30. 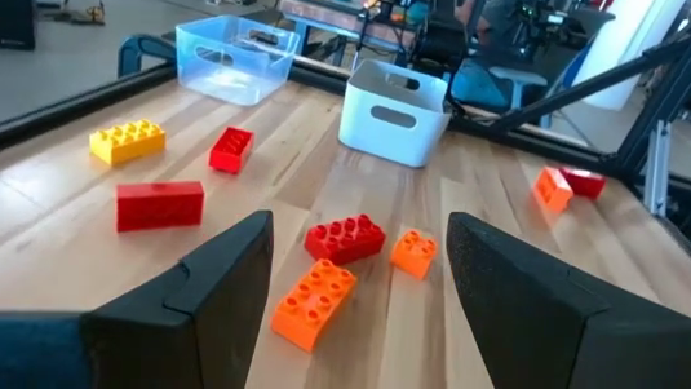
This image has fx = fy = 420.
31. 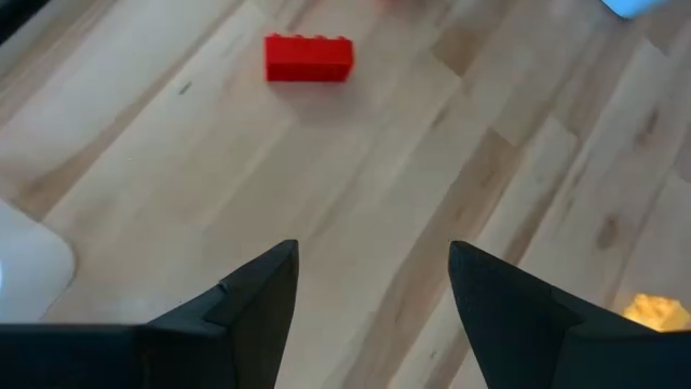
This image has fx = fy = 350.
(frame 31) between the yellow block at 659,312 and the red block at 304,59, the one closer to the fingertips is the red block.
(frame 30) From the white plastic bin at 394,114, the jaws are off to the left as seen in the photo.
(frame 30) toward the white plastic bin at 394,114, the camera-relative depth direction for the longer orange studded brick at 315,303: farther
